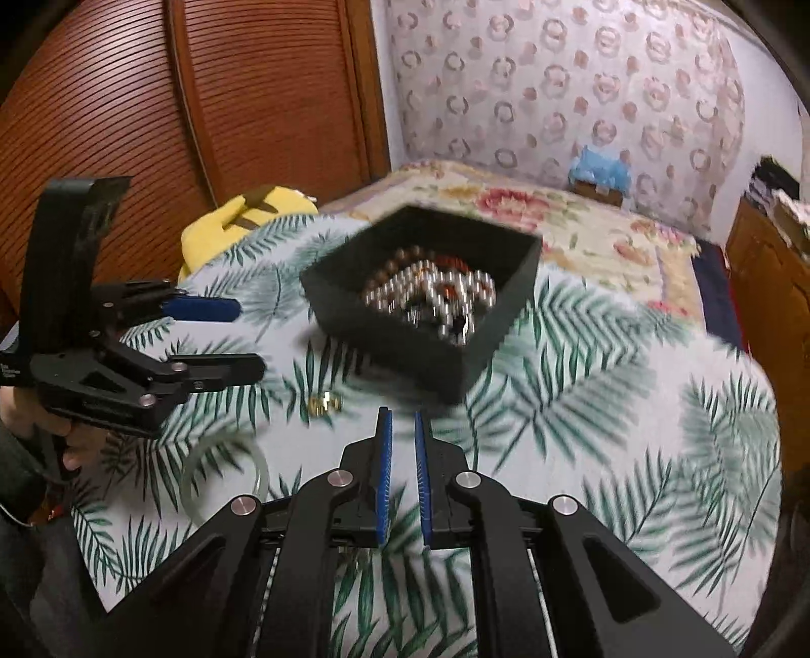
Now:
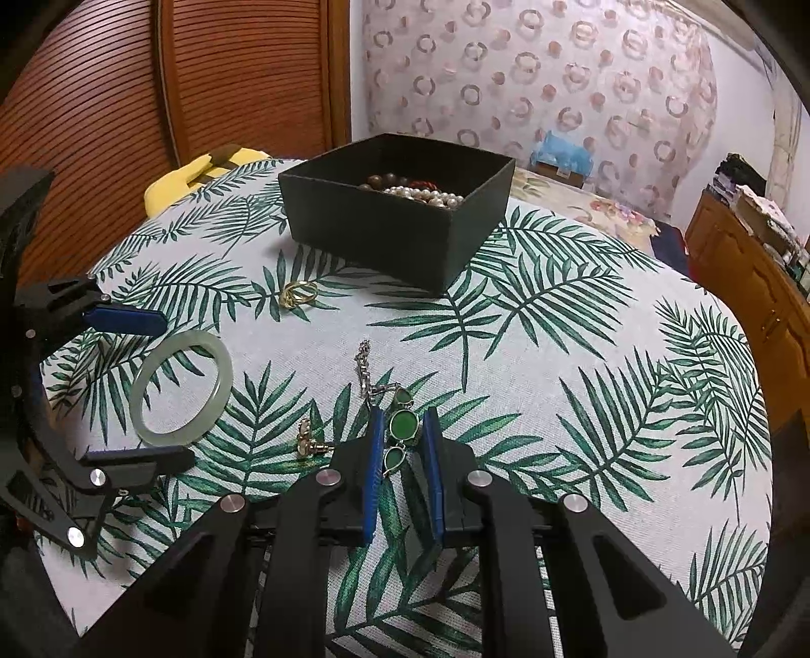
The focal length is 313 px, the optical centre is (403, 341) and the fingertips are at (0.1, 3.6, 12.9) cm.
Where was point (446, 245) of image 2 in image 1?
[461, 368]
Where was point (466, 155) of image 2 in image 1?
[492, 232]
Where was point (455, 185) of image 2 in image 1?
[482, 262]
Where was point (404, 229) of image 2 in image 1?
[420, 349]
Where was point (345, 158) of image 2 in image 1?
[366, 239]
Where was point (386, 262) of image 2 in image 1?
[407, 369]
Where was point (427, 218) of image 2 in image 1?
[440, 348]
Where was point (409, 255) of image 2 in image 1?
[427, 370]
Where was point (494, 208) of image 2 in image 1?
[518, 300]
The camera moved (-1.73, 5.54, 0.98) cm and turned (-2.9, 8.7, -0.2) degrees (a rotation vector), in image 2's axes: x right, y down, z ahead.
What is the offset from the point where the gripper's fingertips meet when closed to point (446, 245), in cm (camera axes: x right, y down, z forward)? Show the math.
Same point in image 1: (461, 368)
Lens distortion: small
Corrected for the turn = (461, 368) rotated by (2.9, -8.7, 0.2) degrees = (413, 352)
Disparity in y = 352 - 245 = 107 px
Pixels from centre = 352 - 341 = 11 px
Depth = (focal length * move down - pixels from centre * move ahead) / disparity = (313 * 5.54 - 11 * 0.98) / 107 = (1734.02 - 10.78) / 107 = 1723.24 / 107 = 16.1 cm
Right of the camera: about 2.3 cm
Down from the camera: about -5.2 cm
Offset = (right, down, depth) - fingertips = (2.3, -5.2, 16.1) - (0.1, 3.6, 12.9) = (2.2, -8.8, 3.2) cm
Between the fingers? no
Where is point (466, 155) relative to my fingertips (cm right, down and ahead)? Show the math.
Same point in image 1: (492, 232)
Lens distortion: too large to triangulate
Depth: about 22.0 cm
Right of the camera: about 5.2 cm
Down from the camera: about -15.2 cm
Offset = (right, down, depth) - fingertips = (5.2, -15.2, 22.0) - (0.1, 3.6, 12.9) = (5.1, -18.8, 9.1) cm
Between the fingers? no
